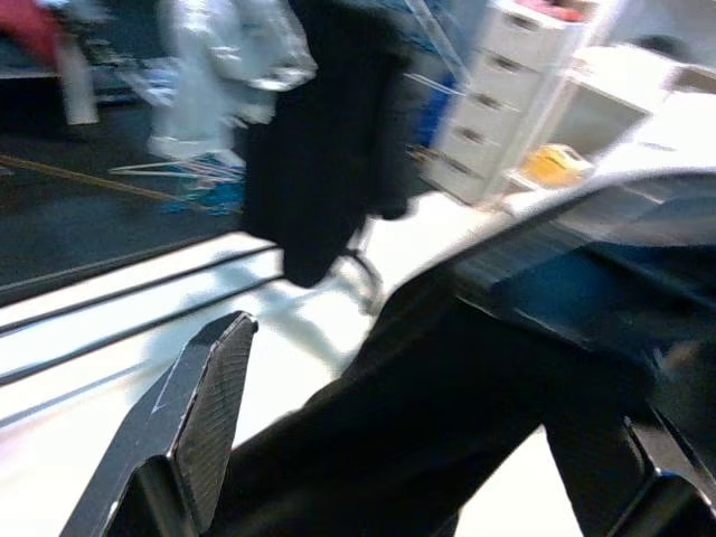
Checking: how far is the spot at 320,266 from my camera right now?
96.6 centimeters.

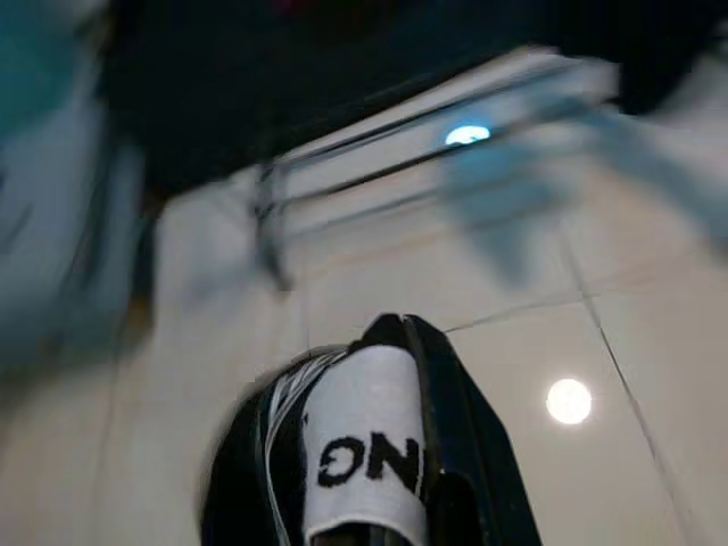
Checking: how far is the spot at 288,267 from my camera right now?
107.0 centimeters.

